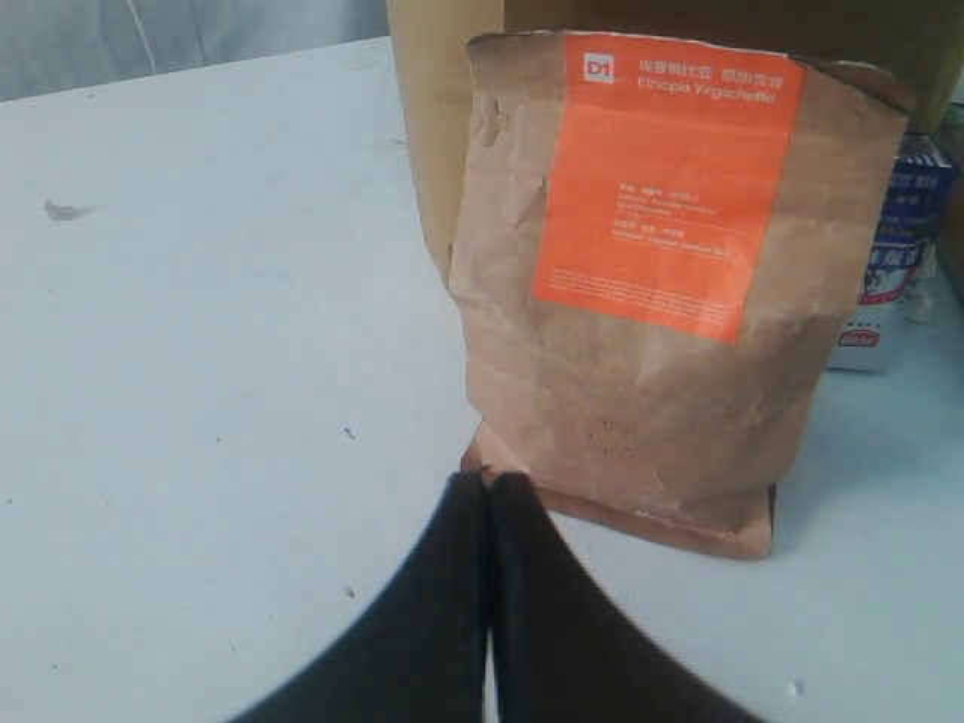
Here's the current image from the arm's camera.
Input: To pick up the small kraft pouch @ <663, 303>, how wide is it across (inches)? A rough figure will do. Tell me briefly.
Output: The breadth of the small kraft pouch @ <663, 303> is about 5 in.
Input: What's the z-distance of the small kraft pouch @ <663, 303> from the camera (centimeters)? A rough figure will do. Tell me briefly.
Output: The distance from the camera to the small kraft pouch @ <663, 303> is 22 cm.
